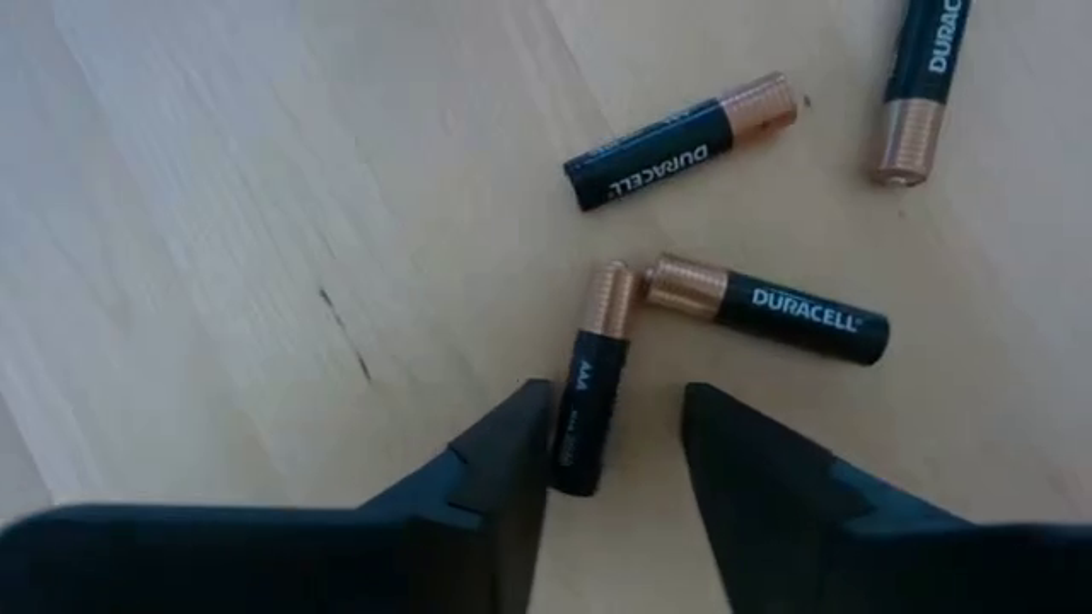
Lengthwise, the AAA battery @ (580, 401) comes in at around 1.7 in.
